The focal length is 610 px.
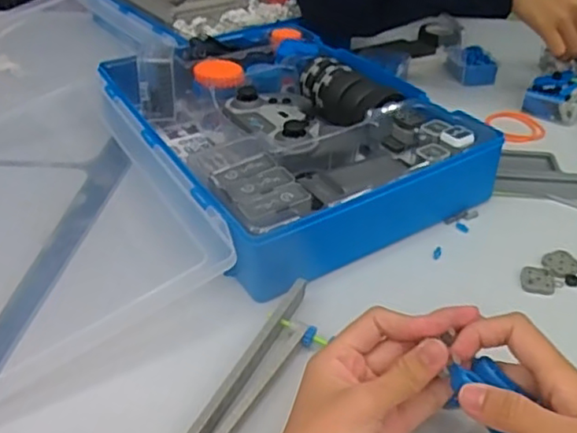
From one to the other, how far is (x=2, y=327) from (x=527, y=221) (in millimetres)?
438

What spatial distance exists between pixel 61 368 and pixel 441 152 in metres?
0.344

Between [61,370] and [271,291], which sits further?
[271,291]

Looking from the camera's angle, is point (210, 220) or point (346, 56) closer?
point (210, 220)

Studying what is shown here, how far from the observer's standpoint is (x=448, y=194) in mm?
530

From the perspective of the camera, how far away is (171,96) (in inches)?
25.50

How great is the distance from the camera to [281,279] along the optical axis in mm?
467

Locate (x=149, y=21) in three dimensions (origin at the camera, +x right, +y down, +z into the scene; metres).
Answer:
(-0.187, -0.261, 0.818)

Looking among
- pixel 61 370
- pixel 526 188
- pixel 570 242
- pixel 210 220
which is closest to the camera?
pixel 61 370

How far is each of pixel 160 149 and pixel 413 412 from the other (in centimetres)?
31.4

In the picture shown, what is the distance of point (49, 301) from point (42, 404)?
96 millimetres

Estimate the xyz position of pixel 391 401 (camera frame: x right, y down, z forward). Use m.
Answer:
(0.054, 0.097, 0.317)

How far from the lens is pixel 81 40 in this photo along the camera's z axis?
0.896 m

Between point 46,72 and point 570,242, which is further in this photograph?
point 46,72

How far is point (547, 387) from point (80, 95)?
590 millimetres

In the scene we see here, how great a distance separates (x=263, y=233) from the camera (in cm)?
43.7

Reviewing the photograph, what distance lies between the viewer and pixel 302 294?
17.92 inches

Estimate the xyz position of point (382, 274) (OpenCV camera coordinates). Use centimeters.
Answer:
(7.8, 4.7, 49.5)

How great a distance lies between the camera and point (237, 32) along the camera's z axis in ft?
2.467

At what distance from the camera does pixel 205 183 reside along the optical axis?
1.585 ft

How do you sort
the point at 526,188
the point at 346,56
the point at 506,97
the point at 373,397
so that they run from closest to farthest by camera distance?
the point at 373,397
the point at 526,188
the point at 346,56
the point at 506,97

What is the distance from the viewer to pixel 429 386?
341mm

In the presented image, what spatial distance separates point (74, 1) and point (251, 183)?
25.81 inches
